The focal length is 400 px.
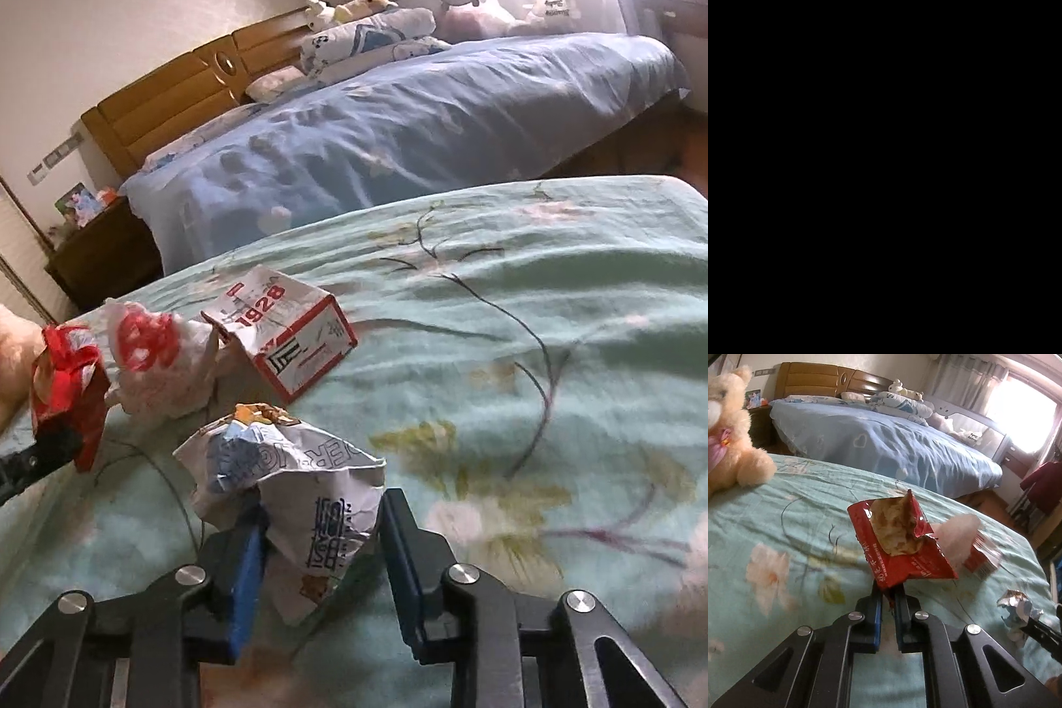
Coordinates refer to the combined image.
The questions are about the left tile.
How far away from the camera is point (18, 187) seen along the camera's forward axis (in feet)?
4.965

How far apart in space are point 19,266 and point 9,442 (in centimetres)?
154.8

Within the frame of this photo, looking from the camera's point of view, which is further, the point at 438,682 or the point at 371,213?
the point at 371,213

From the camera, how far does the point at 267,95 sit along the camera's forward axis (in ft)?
6.128

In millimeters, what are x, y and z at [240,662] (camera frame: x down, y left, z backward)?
(103, 36, -102)

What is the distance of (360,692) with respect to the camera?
86 mm

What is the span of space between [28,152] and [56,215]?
1.450ft

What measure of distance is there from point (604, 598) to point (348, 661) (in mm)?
77

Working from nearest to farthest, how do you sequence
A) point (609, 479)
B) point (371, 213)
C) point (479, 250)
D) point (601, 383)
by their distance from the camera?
point (609, 479) < point (601, 383) < point (479, 250) < point (371, 213)

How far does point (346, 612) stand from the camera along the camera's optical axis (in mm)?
107

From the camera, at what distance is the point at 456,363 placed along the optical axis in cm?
16.4

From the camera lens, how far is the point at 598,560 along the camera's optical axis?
8.8 cm

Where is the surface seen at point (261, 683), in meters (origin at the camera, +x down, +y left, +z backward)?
(0.105, 0.028, -0.095)

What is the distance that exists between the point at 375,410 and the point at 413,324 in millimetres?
50

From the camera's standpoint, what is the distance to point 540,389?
0.454 feet

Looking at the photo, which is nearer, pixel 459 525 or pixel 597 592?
pixel 597 592

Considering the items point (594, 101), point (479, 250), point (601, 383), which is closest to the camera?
point (601, 383)

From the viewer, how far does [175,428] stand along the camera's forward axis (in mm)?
205

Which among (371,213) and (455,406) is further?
(371,213)

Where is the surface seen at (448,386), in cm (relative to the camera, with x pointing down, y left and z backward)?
(1.3, -3.7, -15.7)

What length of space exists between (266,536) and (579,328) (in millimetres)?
141

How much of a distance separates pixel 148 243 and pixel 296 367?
2.030 metres

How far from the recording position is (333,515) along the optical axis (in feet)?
0.327
